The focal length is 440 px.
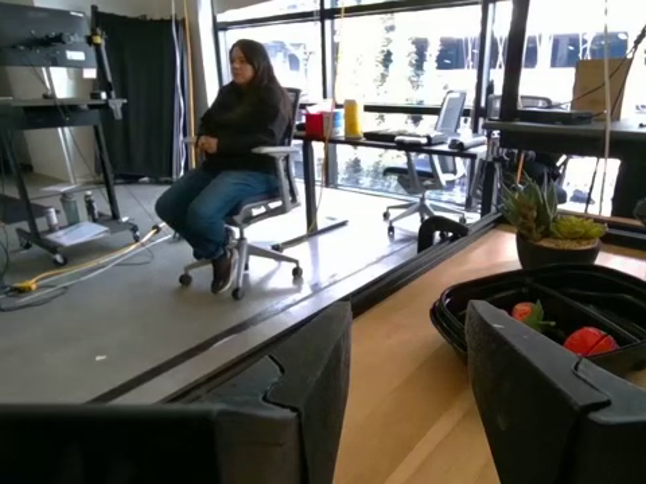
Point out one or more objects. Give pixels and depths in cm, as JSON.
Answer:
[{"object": "seated person", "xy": [232, 148], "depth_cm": 218.9}]

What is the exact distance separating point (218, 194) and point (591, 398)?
7.351ft

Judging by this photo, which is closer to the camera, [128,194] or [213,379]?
[213,379]

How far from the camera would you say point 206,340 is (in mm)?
2004

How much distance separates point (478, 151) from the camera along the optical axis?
207.4 cm

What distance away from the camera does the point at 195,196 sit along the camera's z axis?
2311mm

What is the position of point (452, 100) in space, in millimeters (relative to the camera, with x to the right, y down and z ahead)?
(870, -949, 2838)

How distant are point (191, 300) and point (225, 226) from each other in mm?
442

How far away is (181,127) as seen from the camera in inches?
152.76

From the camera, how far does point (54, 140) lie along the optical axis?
402.2 cm

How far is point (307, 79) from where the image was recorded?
382.8cm

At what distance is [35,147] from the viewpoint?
4.197 metres

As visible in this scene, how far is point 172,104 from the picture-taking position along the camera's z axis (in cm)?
381.7

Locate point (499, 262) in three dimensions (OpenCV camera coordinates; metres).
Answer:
(0.255, 0.030, 0.604)

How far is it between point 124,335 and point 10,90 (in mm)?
2855

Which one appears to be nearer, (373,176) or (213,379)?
(213,379)

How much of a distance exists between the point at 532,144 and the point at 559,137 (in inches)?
2.89

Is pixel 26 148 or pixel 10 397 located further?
pixel 26 148
